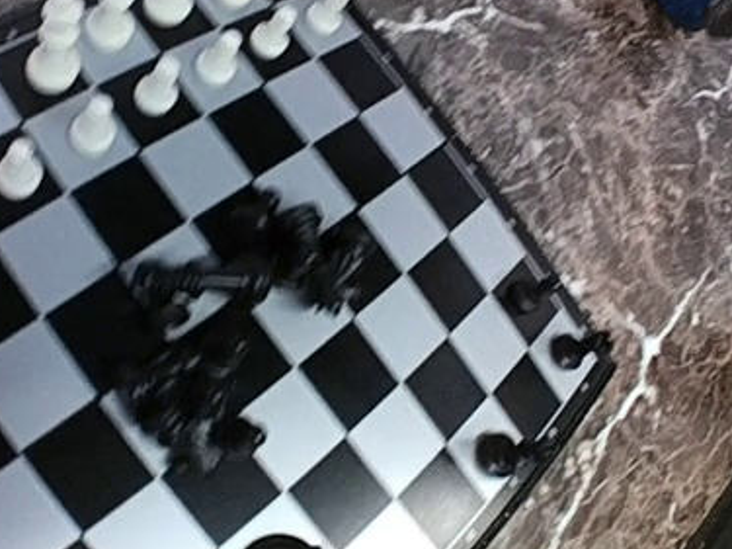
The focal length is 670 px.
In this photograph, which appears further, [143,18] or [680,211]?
[680,211]

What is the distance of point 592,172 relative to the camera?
38.3 cm

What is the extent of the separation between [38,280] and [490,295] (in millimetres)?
186

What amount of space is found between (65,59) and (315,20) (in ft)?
0.38

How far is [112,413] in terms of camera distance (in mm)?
202

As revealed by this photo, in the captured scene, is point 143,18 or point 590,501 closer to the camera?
point 143,18

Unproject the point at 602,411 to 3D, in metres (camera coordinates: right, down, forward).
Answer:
(0.124, 0.071, 0.333)

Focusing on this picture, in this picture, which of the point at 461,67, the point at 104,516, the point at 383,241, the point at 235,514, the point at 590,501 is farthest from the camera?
the point at 461,67

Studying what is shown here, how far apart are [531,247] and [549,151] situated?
0.263 feet

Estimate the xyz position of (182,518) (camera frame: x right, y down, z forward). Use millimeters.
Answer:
(-58, 81, 204)

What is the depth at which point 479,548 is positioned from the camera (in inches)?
10.06

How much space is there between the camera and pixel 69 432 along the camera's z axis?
19.3 cm

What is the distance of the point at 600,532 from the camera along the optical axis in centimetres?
31.2

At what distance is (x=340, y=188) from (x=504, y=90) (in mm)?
147

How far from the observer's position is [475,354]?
28.0 cm

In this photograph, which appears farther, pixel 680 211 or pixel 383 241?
pixel 680 211

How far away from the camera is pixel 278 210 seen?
0.25 meters

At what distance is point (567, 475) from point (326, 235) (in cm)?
16.9

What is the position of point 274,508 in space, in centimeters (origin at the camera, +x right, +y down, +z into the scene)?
(-3.0, 8.1, 22.0)

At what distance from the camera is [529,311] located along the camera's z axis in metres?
0.30

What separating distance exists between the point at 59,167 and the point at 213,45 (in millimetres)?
77

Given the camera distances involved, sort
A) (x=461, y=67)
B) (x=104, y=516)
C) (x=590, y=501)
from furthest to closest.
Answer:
(x=461, y=67) > (x=590, y=501) > (x=104, y=516)

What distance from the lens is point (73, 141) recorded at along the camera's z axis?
0.22 meters
